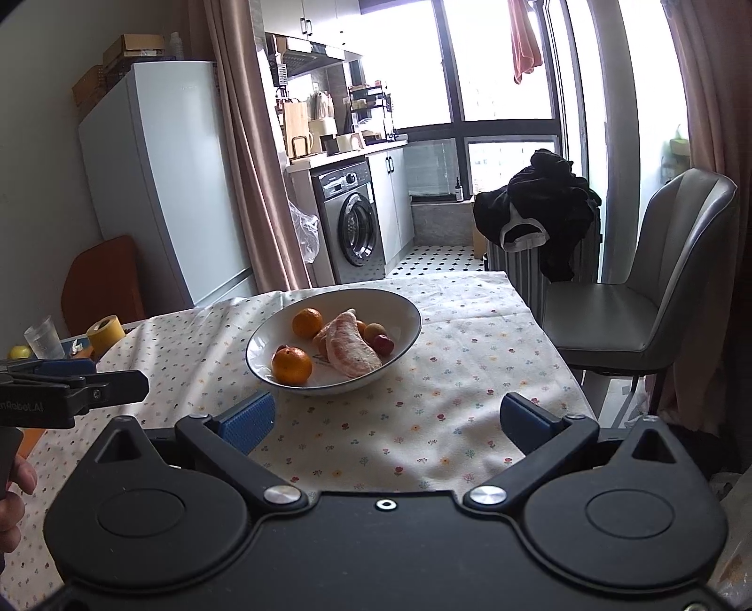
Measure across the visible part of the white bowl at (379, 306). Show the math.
Physical size ≈ 19.8 cm
Opposite edges: (247, 365), (420, 320)
Apparent size = sqrt((420 - 247)^2 + (365 - 320)^2) = 179 px
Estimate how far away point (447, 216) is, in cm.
272.9
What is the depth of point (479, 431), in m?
0.277
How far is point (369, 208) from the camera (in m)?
2.111
